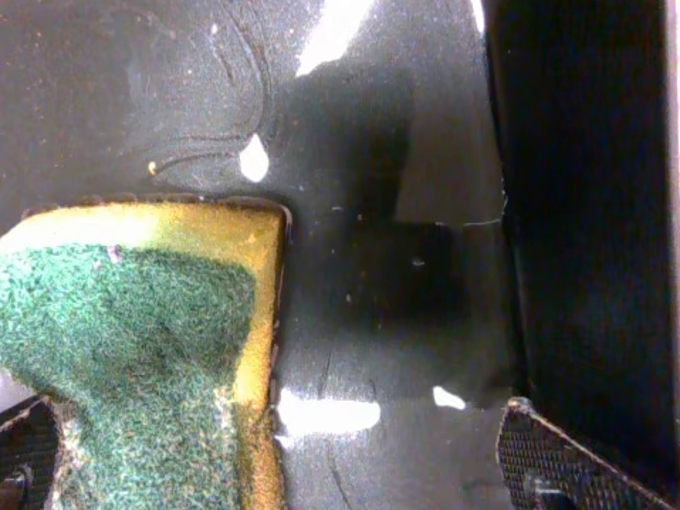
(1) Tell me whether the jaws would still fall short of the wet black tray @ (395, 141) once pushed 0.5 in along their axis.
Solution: yes
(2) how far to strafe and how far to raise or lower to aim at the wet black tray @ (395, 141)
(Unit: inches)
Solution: right by 1.0 in, up by 2.1 in
